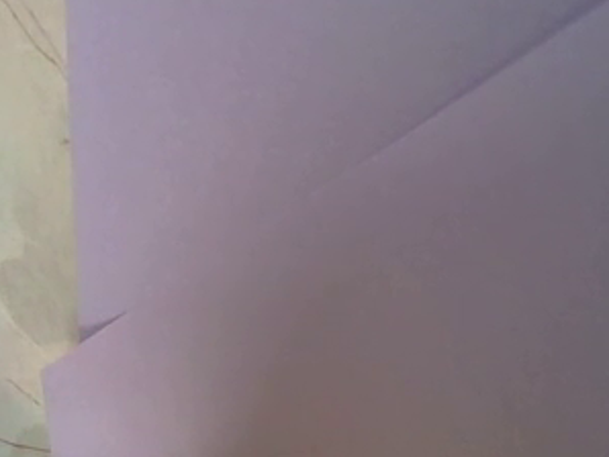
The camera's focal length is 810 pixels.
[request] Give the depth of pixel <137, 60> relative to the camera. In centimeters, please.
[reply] 6.9 cm.
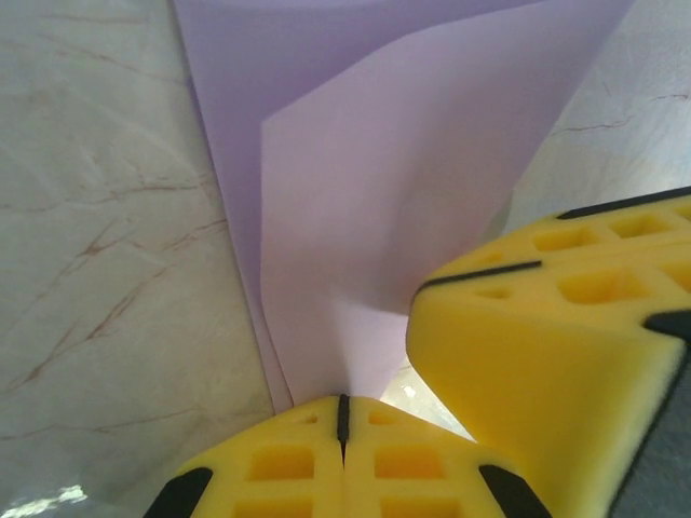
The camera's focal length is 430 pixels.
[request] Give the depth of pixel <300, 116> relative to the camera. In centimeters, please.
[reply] 6.3 cm.
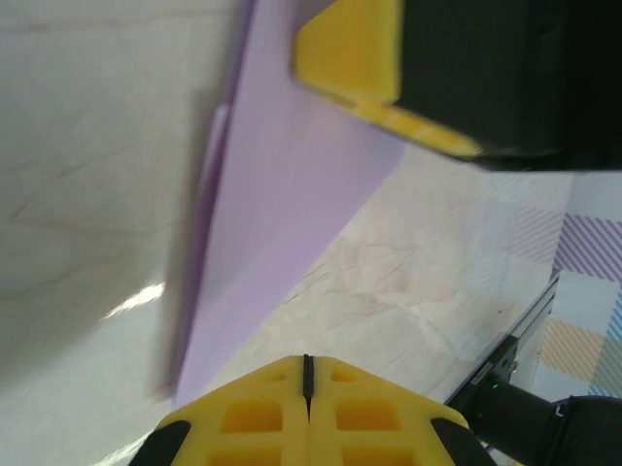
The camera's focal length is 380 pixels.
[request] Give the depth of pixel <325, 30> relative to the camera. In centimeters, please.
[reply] 11.0 cm.
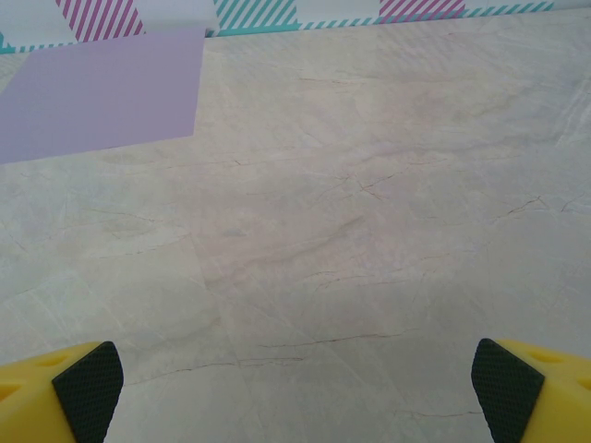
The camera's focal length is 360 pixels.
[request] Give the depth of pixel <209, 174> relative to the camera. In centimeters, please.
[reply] 24.4 cm.
